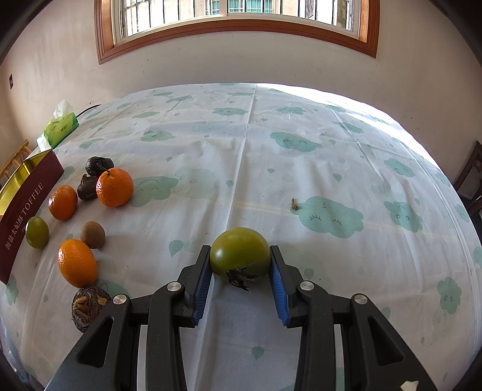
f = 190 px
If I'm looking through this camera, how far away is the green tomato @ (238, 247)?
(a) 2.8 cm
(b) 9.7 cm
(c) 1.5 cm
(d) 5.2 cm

b

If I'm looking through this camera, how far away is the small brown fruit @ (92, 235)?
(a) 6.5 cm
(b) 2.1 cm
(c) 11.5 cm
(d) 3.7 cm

c

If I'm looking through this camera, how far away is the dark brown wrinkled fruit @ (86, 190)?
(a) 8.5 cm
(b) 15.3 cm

b

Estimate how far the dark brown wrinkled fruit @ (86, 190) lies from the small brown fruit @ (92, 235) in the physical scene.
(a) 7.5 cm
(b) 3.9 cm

a

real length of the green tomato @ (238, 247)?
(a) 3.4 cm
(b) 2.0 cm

a

